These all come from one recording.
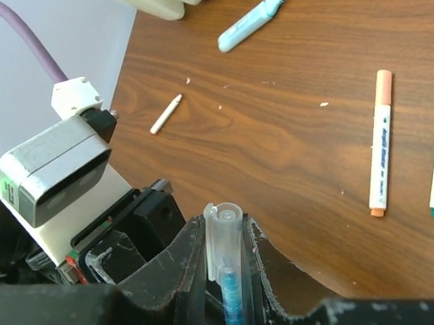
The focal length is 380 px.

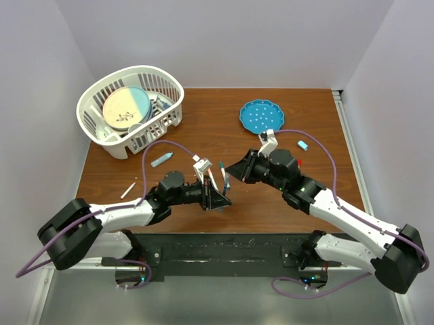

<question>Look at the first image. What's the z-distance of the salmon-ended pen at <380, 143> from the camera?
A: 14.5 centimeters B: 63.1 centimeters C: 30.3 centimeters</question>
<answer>C</answer>
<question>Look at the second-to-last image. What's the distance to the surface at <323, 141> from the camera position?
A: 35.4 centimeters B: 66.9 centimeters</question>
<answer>A</answer>
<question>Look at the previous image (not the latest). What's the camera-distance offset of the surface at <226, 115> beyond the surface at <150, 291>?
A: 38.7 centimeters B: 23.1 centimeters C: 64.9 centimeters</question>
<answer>A</answer>
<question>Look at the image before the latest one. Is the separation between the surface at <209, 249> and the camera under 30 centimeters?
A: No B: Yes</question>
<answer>B</answer>
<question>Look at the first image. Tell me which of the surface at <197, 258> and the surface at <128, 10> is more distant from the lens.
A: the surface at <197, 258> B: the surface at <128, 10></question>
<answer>B</answer>
